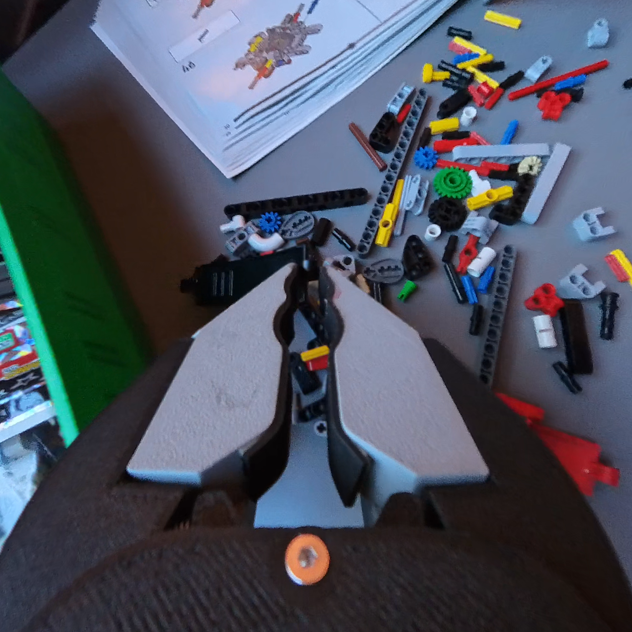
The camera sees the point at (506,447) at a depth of 0.070 meters.
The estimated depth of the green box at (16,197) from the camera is 0.141 meters.
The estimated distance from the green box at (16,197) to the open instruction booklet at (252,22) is 0.213 meters.
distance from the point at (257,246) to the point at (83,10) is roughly 0.261 meters
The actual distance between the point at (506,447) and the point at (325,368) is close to 0.130 meters.
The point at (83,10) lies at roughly 0.281 meters from the camera.
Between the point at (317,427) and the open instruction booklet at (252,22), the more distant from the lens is the open instruction booklet at (252,22).
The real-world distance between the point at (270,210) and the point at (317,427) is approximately 0.128 meters.
